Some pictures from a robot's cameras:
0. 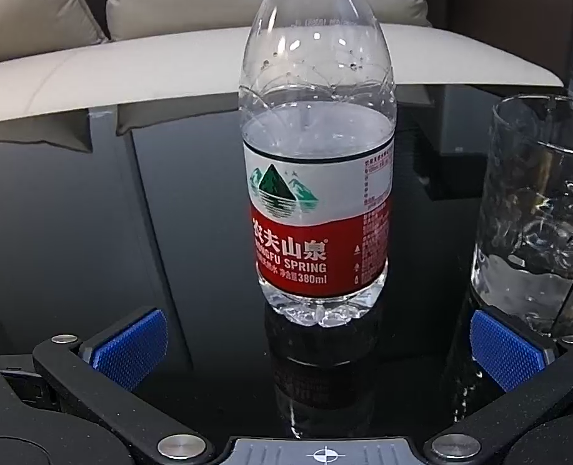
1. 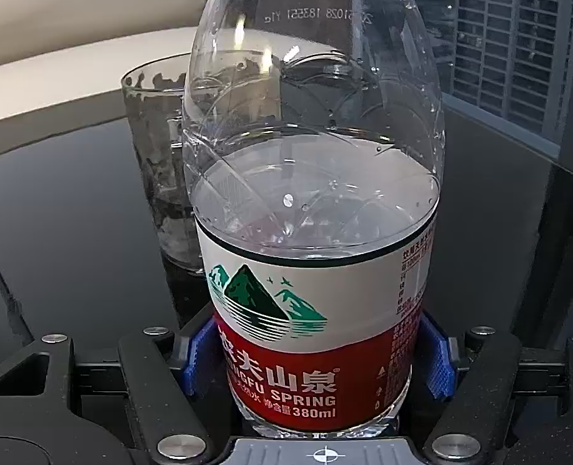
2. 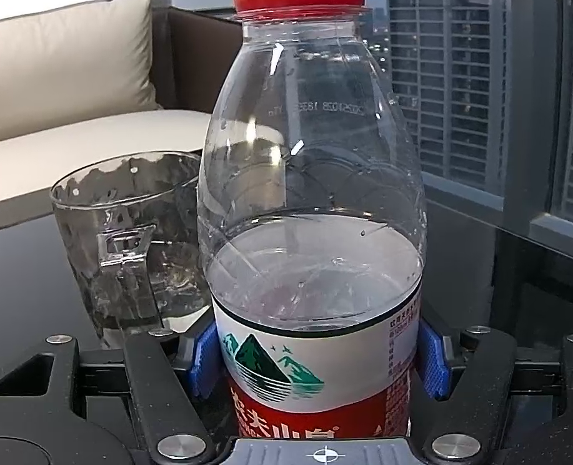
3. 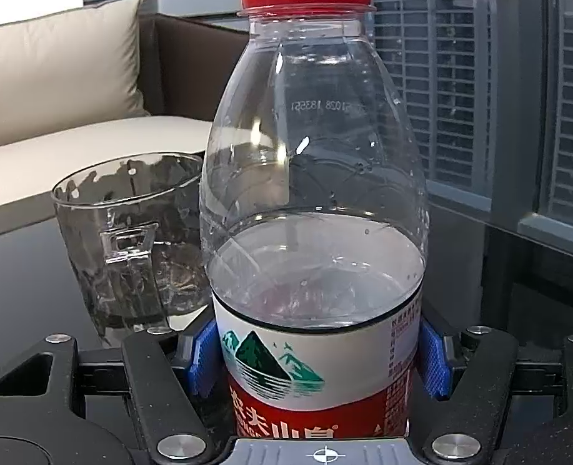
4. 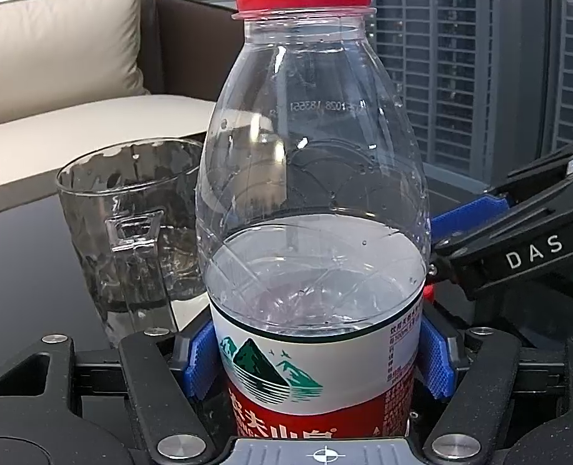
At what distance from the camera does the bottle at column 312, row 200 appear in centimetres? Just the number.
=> 9.9
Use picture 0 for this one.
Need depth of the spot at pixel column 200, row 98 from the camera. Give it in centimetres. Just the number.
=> 59.2
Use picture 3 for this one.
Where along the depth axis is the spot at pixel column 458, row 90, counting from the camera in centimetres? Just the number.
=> 117.5
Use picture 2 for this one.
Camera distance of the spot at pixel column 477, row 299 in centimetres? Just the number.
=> 26.4
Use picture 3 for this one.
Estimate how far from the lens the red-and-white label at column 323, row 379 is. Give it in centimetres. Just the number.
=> 10.9
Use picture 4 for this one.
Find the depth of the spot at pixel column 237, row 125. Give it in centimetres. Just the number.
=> 10.0
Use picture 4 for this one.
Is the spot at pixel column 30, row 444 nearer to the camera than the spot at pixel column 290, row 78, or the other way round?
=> spot at pixel column 30, row 444
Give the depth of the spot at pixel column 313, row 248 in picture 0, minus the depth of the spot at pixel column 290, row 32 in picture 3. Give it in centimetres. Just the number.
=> 9.1
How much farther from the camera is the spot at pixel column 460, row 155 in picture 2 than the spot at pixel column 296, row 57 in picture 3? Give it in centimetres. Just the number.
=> 126.0
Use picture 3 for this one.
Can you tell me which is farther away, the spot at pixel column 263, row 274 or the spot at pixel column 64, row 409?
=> spot at pixel column 263, row 274
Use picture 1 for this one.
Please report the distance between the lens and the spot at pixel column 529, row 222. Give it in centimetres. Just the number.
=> 26.1
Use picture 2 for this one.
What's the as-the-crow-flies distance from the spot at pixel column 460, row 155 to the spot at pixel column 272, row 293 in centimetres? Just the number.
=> 139.1
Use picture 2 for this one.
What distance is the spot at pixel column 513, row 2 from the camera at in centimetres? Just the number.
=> 95.8
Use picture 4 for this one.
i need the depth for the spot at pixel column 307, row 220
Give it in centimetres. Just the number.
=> 9.9
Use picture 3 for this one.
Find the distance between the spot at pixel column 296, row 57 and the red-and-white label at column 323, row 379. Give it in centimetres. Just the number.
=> 7.6
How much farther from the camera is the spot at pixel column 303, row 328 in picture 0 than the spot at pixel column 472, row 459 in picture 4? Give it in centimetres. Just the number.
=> 16.4
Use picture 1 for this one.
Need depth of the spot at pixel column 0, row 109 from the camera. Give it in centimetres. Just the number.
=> 65.7
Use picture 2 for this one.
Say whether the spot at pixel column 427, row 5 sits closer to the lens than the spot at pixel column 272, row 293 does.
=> no
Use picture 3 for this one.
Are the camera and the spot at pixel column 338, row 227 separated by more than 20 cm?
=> no
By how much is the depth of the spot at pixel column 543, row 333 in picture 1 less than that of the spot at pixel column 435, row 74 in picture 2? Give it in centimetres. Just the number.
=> 111.8
